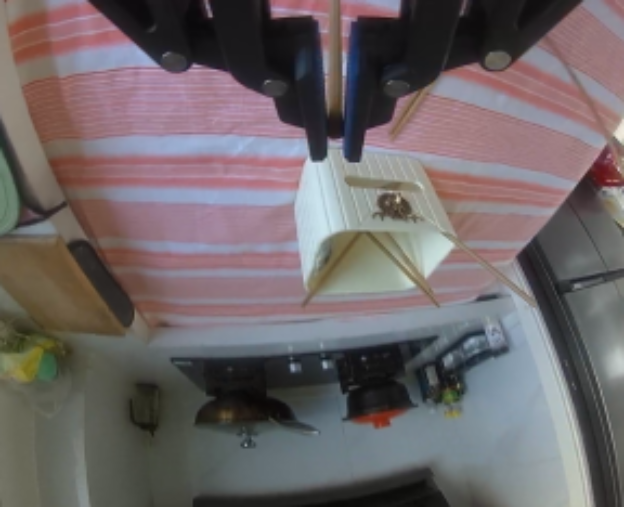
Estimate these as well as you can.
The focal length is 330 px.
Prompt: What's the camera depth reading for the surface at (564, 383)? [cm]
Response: It's roughly 64.7 cm from the lens.

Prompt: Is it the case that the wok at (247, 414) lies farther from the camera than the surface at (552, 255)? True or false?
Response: false

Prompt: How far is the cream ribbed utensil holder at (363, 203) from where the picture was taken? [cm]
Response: Around 32.4 cm.

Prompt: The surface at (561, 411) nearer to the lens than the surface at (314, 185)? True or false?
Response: false

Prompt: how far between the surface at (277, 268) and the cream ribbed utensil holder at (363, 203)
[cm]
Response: 27.9 cm or so.

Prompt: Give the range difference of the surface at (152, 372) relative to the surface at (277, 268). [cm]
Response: The surface at (152, 372) is farther by 30.2 cm.

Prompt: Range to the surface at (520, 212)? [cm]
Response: Maybe 52.0 cm.

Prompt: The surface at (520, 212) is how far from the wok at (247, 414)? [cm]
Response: Estimated: 80.9 cm.

